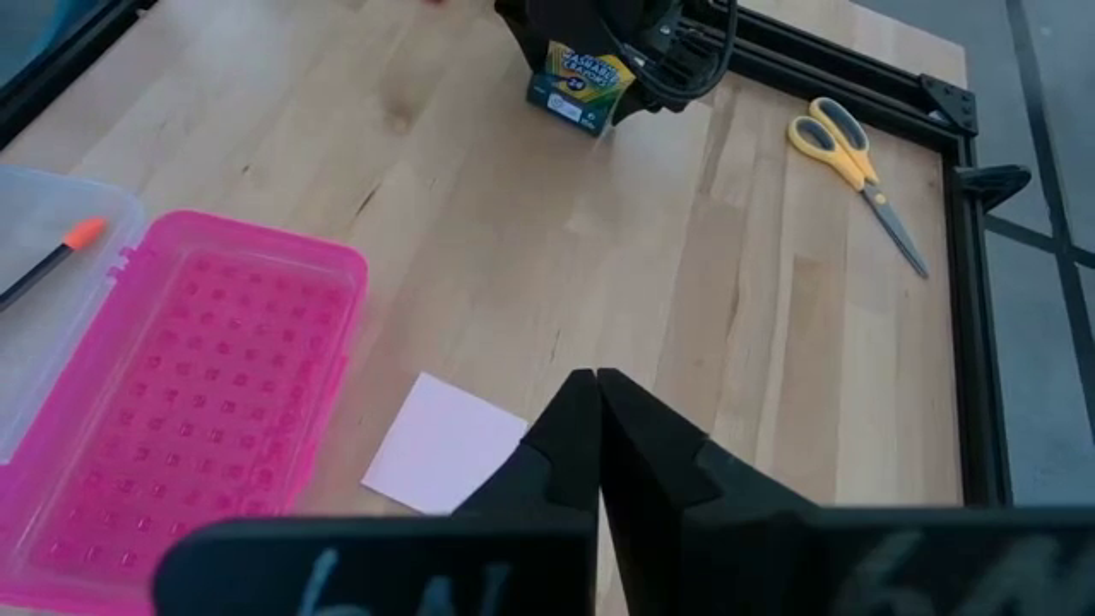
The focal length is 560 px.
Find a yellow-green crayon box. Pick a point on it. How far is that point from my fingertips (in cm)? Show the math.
Where the fingertips would meet: pixel (596, 401), depth ≈ 10.9 cm
Yellow-green crayon box: pixel (579, 84), depth ≈ 44.6 cm
Forward = object depth - fingertip depth = 44.6 - 10.9 = 33.7 cm
Right of the fingertips ≈ 1.9 cm
Down from the fingertips ≈ -19.8 cm
Distance = √(forward² + right² + down²) = √(33.7² + 1.9² + (-19.8)²) = 39.1 cm
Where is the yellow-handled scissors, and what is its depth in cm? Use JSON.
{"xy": [827, 136], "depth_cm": 52.1}
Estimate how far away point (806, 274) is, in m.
0.455
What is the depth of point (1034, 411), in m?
1.490
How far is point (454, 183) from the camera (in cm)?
42.6
